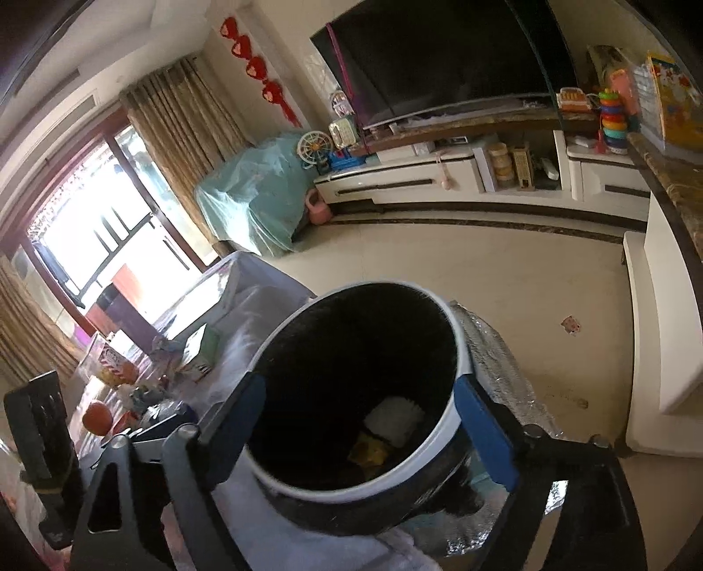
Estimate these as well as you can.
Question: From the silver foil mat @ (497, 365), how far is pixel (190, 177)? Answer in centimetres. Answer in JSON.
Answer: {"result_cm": 235.6}

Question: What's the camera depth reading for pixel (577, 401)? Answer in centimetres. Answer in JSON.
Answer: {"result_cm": 42.0}

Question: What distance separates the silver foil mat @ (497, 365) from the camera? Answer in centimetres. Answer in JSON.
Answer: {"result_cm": 41.5}

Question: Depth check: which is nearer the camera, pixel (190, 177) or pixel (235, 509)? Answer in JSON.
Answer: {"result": "pixel (235, 509)"}

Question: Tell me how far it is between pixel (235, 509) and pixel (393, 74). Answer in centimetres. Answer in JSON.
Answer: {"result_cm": 147.5}

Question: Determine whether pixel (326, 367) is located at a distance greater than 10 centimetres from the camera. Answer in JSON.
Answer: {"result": true}

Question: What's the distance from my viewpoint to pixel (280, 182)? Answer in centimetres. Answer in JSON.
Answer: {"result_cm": 150.5}

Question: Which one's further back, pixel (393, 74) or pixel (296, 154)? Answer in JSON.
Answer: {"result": "pixel (296, 154)"}

